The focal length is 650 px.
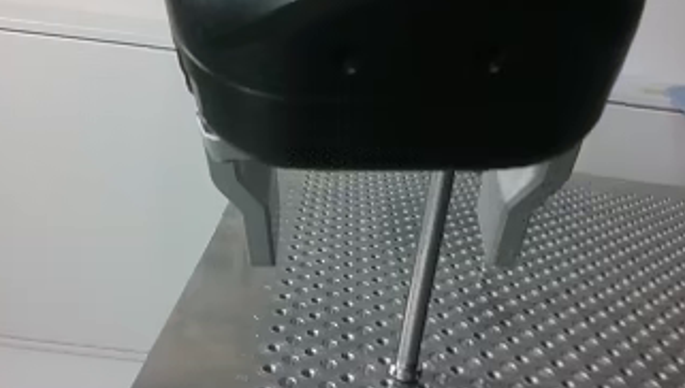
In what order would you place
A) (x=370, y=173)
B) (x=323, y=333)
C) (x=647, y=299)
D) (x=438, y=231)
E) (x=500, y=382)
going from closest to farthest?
1. (x=438, y=231)
2. (x=500, y=382)
3. (x=323, y=333)
4. (x=647, y=299)
5. (x=370, y=173)

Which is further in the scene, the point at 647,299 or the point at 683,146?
the point at 683,146

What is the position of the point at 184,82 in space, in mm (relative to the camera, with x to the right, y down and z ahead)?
(-294, -209, 1215)

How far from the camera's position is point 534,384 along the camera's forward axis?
347mm

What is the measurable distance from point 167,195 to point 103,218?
5.72 inches

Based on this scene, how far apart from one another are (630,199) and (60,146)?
3.357 ft

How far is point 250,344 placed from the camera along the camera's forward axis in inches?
13.70

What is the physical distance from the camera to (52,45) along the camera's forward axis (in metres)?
1.194

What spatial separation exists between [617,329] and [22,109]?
116.0 cm

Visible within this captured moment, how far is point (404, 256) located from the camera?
0.489 m

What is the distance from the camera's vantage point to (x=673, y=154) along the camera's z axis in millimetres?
1237

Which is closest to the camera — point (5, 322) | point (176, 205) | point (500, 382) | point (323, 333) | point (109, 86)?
point (500, 382)

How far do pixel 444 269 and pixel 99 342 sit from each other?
1147mm

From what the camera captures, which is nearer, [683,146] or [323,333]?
[323,333]

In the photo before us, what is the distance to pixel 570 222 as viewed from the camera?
61.6 cm

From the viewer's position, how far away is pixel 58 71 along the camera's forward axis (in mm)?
1211

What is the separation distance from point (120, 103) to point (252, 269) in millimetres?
900

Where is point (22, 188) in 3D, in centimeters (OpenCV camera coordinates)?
(-63.9, -1.0, 129.2)

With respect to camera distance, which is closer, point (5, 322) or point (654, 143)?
point (654, 143)

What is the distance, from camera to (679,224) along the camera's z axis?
0.655 m

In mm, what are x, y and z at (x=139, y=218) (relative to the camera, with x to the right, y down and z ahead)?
(-410, 50, 1307)

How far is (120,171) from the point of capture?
127.5 centimetres

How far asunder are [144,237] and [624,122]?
0.961m
